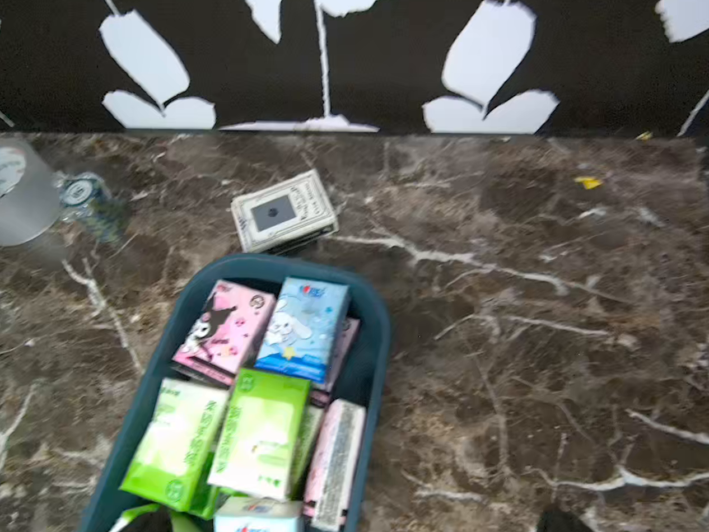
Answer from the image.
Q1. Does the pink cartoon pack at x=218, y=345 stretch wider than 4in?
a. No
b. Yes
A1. a. No

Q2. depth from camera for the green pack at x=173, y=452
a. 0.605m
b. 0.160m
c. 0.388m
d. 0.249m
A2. d. 0.249m

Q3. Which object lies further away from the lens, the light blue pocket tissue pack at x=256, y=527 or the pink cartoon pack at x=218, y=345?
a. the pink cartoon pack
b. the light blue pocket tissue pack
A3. a. the pink cartoon pack

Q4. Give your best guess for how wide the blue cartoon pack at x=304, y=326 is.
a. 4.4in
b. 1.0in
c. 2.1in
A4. c. 2.1in

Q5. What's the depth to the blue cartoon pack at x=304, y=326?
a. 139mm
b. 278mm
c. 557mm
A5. b. 278mm

